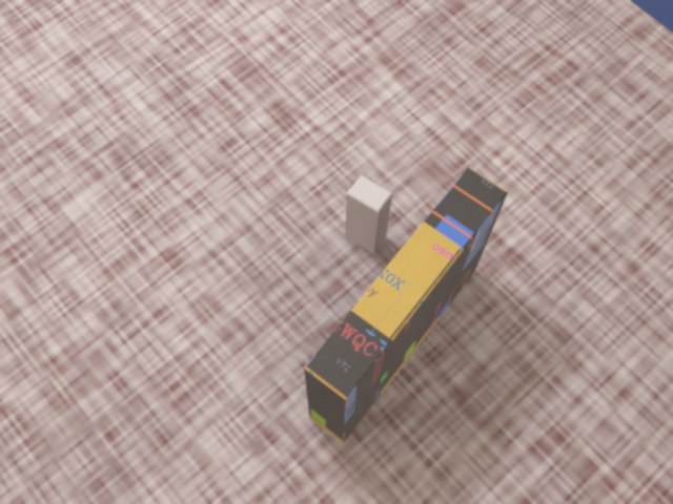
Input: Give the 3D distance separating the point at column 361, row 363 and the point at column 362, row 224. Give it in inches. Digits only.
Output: 5
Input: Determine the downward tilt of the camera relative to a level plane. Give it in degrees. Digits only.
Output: 66
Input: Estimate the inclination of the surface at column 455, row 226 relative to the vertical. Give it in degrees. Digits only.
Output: 90
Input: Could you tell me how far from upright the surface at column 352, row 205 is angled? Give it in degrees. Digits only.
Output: 0
